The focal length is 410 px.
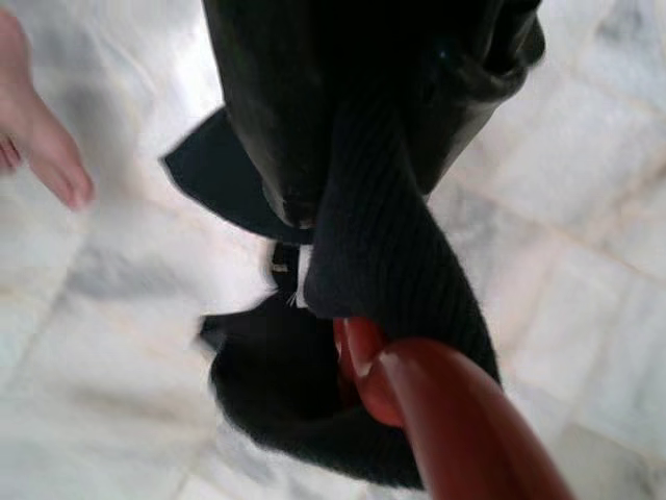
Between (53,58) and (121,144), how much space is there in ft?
0.517

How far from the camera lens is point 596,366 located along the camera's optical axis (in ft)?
2.370

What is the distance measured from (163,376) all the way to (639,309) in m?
0.821

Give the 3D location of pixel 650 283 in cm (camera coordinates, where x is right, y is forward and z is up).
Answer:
(55.1, 70.6, -4.3)

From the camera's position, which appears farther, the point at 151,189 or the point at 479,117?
the point at 151,189

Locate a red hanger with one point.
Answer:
(446,422)

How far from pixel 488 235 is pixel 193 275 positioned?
48.0 centimetres

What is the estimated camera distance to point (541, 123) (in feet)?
2.141

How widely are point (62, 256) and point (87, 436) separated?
309mm

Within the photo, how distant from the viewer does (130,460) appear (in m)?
0.704

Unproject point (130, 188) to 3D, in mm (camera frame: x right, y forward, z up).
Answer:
(-309, 633, 108)

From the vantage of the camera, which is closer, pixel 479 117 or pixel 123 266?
pixel 479 117

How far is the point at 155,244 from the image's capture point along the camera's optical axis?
0.654 meters

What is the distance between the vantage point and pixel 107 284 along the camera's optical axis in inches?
26.12

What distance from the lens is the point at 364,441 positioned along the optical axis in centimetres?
6.8

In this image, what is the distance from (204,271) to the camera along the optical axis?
0.660 m

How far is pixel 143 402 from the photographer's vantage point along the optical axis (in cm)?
68.9
